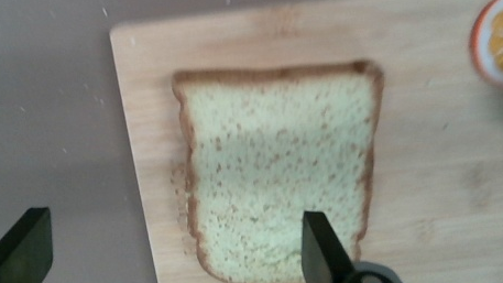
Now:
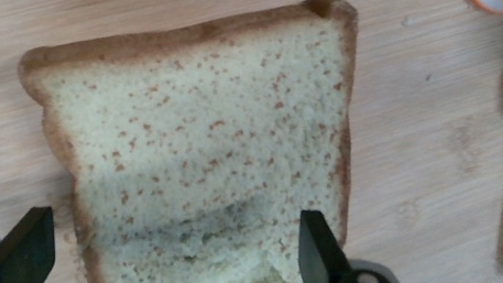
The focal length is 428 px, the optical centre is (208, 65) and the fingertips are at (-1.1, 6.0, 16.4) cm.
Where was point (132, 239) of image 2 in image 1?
[219, 197]
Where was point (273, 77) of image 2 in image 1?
[322, 108]
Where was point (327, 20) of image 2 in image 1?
[362, 75]
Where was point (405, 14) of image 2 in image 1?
[428, 78]
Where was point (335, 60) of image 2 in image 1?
[366, 102]
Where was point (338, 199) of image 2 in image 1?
[361, 200]
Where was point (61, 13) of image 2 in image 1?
[198, 51]
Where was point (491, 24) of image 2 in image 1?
[500, 93]
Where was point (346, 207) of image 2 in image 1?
[367, 208]
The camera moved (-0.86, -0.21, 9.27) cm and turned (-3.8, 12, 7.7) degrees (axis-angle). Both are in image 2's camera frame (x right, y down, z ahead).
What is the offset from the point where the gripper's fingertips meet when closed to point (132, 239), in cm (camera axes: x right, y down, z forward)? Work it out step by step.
Match in image 1: (219, 197)
Lens distortion: small
With the camera's turn undone = (219, 197) rotated by (3.8, -12, -7.7) degrees = (145, 171)
Disparity in y = 171 - 239 = -68 px
Pixels from centre = 171 - 65 = 106 px
Depth = (focal length * move down - pixels from centre * move ahead) / disparity = (428 * (-0.21) - 106 * 9.27) / (-68) = (-89.88 - 982.62) / (-68) = -1072.5 / (-68) = 15.8 cm
Right of the camera = (x - centre x) * depth / focal length = (132 - 208) * 15.8 / 428 = -2.8 cm
Down from the camera = (y - centre y) * depth / focal length = (239 - 65) * 15.8 / 428 = 6.4 cm
Offset = (right, down, depth) - fingertips = (-2.8, 6.4, 15.8) - (-1.1, 6.0, 16.4) = (-1.7, 0.4, -0.6) cm
Would closing now pinch that exact spot? yes
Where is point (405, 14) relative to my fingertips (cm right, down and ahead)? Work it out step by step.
Match in image 1: (428, 78)
Lens distortion: small
With the camera's turn undone = (428, 78) rotated by (3.8, -12, -7.7) degrees = (323, 28)
Disparity in x = 323 - 405 = -82 px
Pixels from centre = 323 - 208 = 115 px
Depth = (focal length * move right - pixels from centre * move ahead) / disparity = (428 * (-0.86) - 115 * 9.27) / (-82) = (-368.08 - 1066.05) / (-82) = -1434.13 / (-82) = 17.5 cm
Right of the camera = (x - centre x) * depth / focal length = (405 - 208) * 17.5 / 428 = 8.1 cm
Down from the camera = (y - centre y) * depth / focal length = (14 - 65) * 17.5 / 428 = -2.1 cm
Offset = (right, down, depth) - fingertips = (8.1, -2.1, 17.5) - (-1.1, 6.0, 16.4) = (9.2, -8.1, 1.1) cm
Would closing now pinch that exact spot? no
